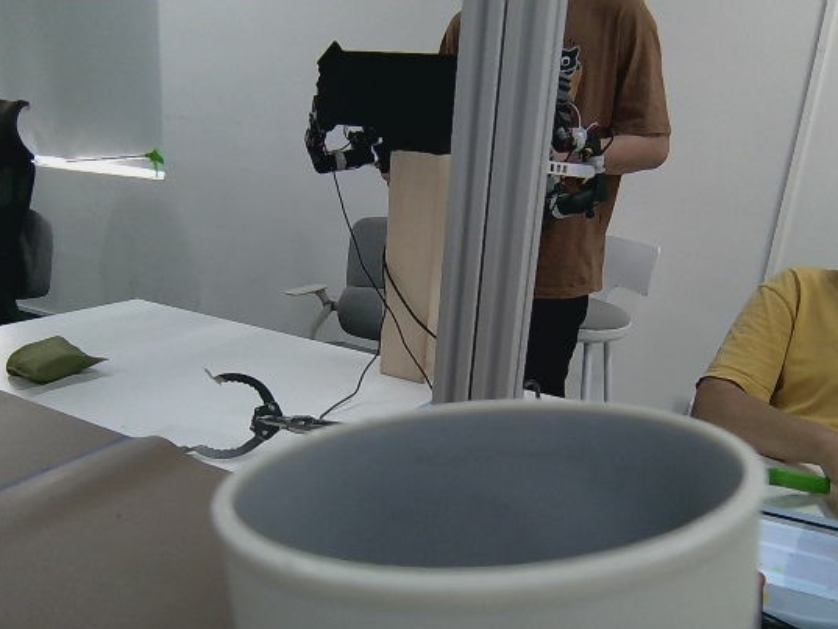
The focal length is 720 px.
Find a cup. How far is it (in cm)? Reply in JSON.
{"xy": [498, 573], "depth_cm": 8.4}
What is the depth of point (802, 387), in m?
1.189
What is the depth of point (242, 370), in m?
1.281
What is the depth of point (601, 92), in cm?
149.9
